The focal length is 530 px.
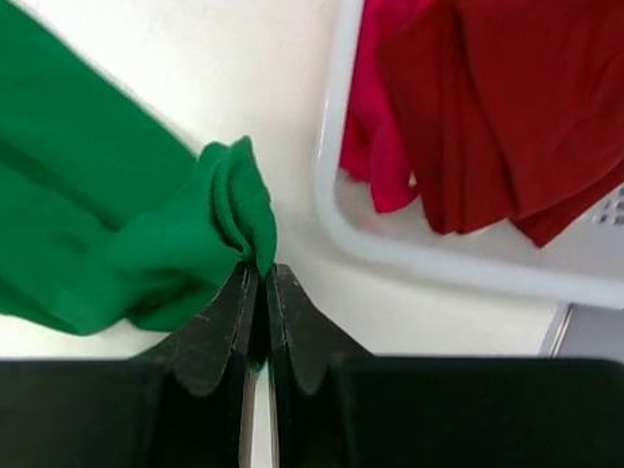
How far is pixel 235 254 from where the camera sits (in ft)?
0.464

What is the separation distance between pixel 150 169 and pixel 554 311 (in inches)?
13.31

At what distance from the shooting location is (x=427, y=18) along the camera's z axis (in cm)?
27.8

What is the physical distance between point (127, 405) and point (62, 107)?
35.3cm

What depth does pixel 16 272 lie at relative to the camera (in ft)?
1.030

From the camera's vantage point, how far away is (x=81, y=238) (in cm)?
32.3

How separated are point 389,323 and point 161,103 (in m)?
0.234

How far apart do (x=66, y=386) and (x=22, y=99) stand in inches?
14.03

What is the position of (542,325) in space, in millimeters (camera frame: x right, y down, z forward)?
(182, 72, 446)

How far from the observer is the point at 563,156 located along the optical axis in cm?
30.4

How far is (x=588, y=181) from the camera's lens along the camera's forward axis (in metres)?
0.321

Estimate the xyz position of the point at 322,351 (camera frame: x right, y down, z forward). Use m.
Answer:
(0.001, 0.018, 0.085)

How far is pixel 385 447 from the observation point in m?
0.031

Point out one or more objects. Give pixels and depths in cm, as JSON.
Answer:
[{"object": "pink cloth", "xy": [386, 157], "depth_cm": 33.7}, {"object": "deep red t-shirt", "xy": [550, 53], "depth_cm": 28.8}, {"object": "white lattice basket", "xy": [469, 261], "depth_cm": 30.8}]

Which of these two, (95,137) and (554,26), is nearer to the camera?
(554,26)

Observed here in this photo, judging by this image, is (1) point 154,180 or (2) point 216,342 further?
(1) point 154,180

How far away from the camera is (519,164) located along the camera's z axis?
0.976 ft
